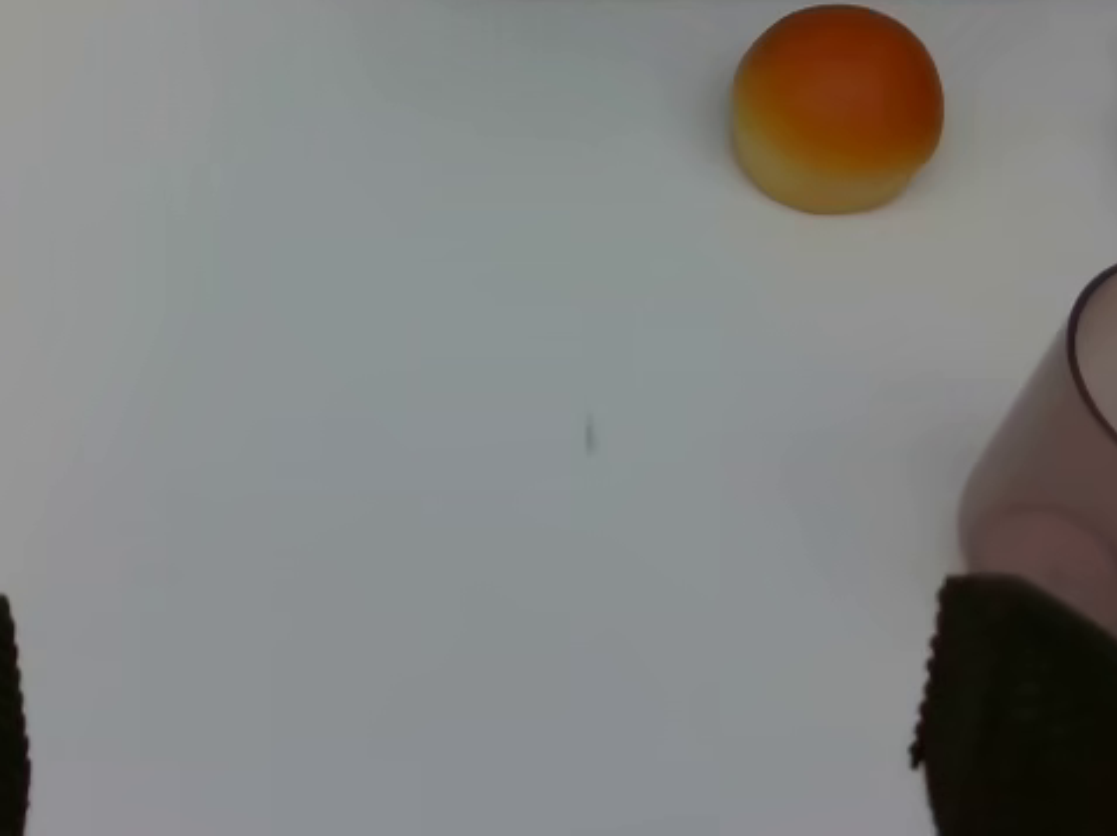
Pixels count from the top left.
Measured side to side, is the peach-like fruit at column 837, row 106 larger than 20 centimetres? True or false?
false
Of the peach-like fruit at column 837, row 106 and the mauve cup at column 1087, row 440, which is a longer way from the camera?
the peach-like fruit
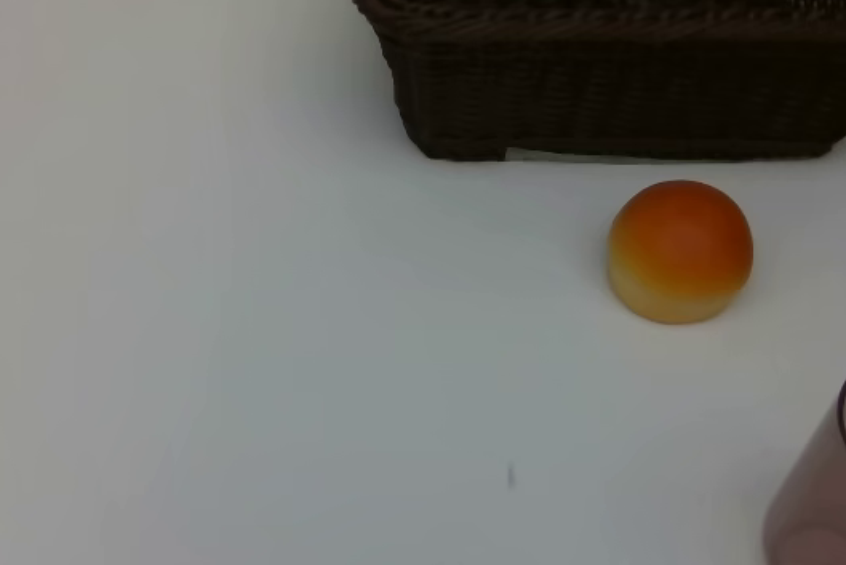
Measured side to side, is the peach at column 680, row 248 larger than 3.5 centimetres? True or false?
true
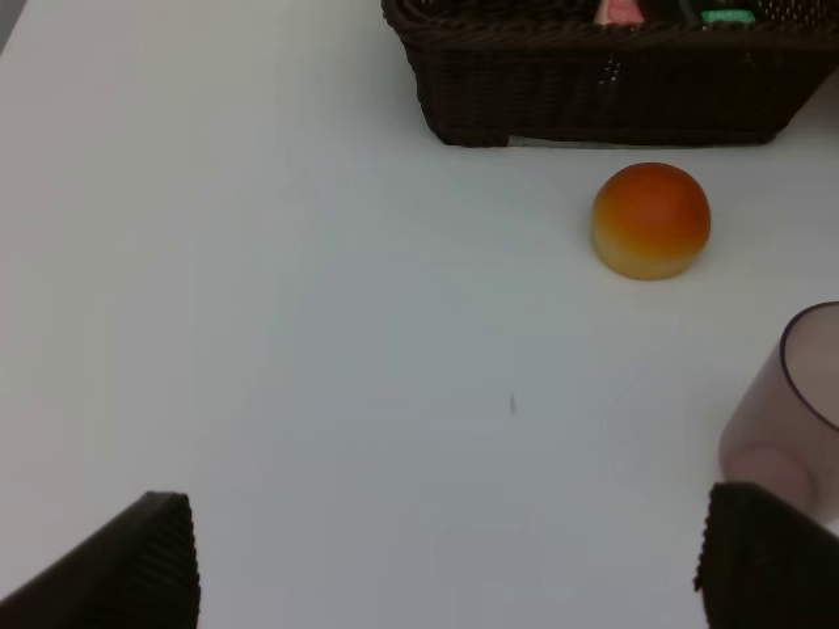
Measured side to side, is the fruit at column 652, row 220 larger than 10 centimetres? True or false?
false
